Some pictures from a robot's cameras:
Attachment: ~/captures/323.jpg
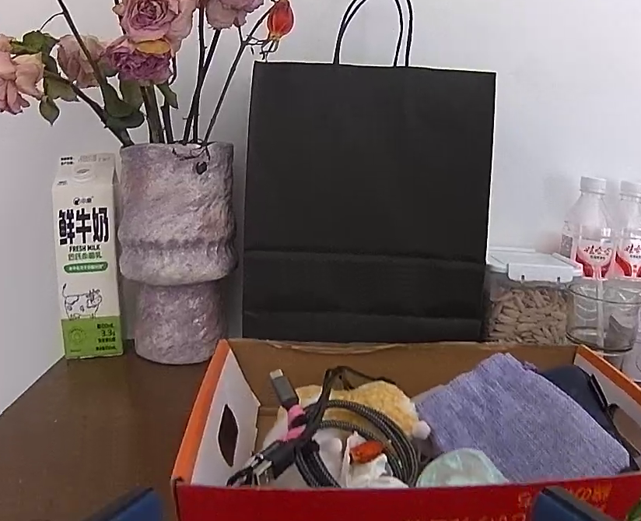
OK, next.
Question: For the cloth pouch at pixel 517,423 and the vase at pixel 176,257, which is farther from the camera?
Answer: the vase

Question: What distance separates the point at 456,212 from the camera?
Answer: 58.4 centimeters

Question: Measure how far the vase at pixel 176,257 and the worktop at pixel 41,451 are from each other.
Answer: 24.2 centimeters

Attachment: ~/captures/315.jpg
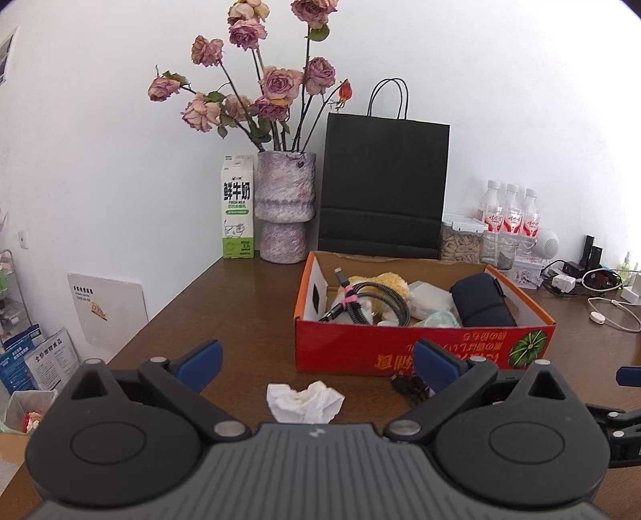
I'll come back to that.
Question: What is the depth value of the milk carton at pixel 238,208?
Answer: 63.1 centimeters

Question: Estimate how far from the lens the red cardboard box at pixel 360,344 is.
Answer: 29.6 centimeters

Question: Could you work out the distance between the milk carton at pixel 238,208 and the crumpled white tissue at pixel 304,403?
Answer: 48.2 centimeters

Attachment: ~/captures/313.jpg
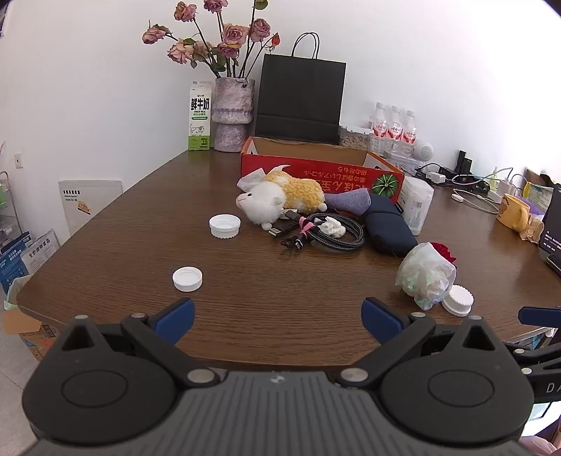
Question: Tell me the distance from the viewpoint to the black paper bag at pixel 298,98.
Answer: 70.8 centimeters

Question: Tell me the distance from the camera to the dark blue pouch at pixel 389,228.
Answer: 34.1 centimeters

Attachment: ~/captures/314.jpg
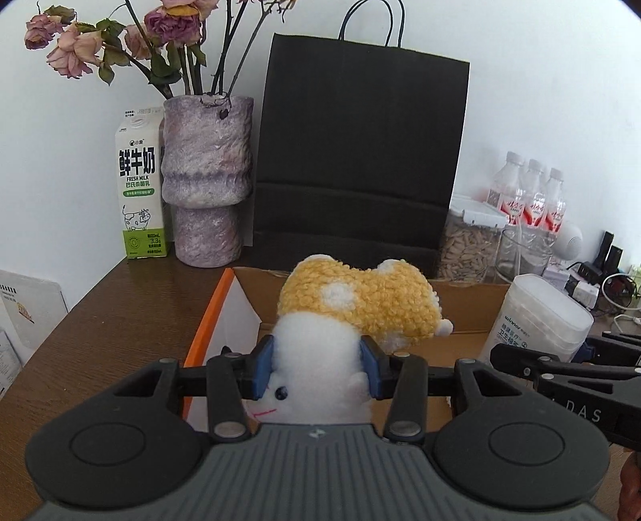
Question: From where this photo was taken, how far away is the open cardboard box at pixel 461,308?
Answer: 30.8 centimeters

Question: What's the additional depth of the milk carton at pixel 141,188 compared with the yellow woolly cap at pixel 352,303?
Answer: 21.8 centimeters

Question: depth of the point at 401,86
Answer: 30.5 centimeters

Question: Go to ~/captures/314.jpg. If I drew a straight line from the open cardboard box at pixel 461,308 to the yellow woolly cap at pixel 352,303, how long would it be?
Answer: 21.2 centimeters

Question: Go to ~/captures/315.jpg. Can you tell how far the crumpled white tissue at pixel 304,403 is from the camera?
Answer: 25.4 centimeters

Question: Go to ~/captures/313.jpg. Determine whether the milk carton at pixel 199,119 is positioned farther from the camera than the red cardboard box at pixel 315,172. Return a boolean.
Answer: true

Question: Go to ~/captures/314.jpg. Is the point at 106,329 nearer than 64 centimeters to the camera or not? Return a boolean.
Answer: true

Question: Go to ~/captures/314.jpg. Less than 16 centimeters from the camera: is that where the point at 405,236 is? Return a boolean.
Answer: false

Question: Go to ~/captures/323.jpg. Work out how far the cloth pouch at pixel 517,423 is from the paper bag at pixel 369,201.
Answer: 29.2 centimeters

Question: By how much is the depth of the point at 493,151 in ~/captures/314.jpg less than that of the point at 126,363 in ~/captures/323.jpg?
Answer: 18.8 centimeters

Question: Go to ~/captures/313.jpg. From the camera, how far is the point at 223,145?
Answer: 78.2 centimeters

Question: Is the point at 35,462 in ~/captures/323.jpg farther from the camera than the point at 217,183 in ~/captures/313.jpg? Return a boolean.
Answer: false

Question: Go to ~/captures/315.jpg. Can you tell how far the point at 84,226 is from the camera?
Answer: 79.9 centimeters

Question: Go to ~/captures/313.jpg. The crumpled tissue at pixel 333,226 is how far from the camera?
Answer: 35.4 centimeters

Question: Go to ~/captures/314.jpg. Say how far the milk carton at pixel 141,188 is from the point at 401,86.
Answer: 37.9 centimeters

